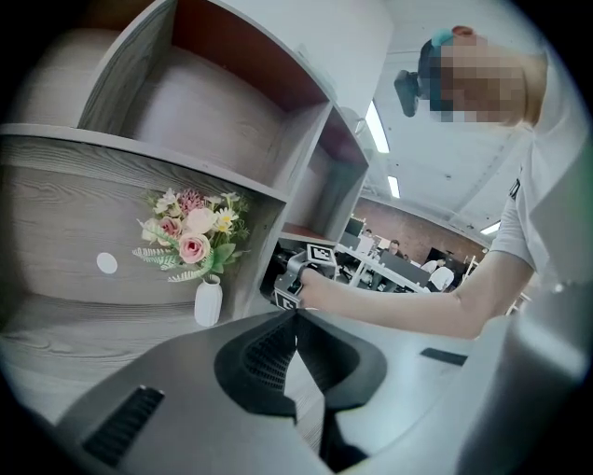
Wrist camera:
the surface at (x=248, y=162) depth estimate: 0.281 m
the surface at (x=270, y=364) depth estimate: 0.072 m
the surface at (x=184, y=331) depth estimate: 0.231 m
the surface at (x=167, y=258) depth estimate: 0.172 m
